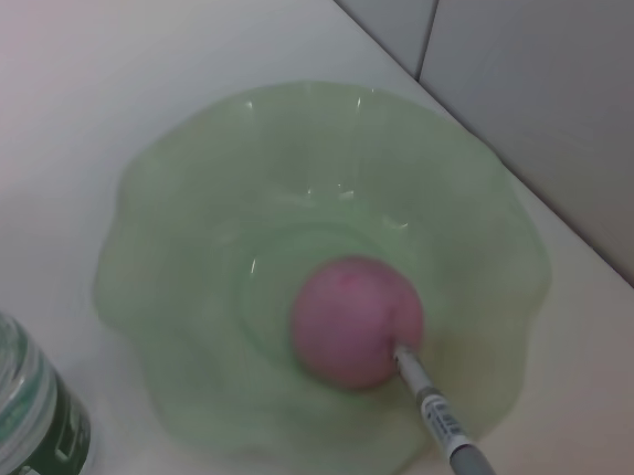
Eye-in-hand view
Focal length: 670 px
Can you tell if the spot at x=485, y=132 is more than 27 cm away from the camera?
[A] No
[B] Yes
B
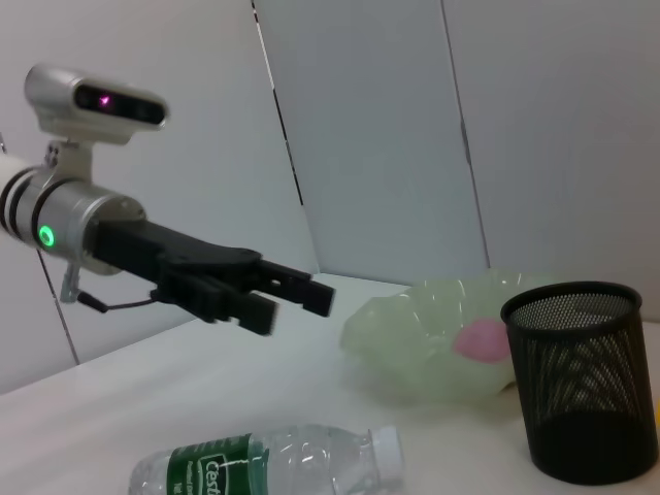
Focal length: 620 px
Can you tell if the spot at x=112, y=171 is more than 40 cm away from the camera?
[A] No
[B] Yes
B
